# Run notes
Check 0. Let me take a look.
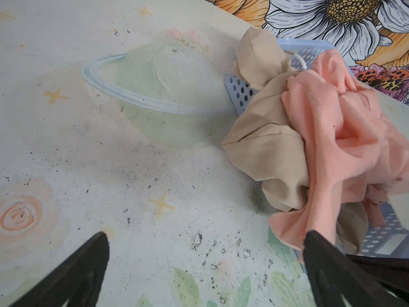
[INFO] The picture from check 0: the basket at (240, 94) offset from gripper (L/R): 6.1 centimetres to the right
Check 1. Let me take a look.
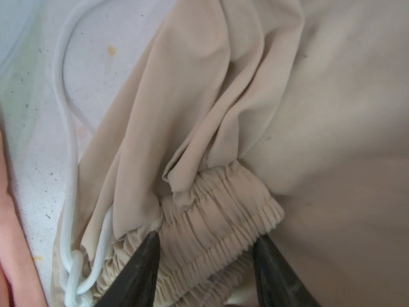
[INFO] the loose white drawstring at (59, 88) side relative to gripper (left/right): left
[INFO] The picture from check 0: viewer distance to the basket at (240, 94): 33.9 centimetres
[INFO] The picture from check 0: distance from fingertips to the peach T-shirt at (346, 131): 22.4 centimetres
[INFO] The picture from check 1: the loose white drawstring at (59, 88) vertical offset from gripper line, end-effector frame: 4.8 centimetres up
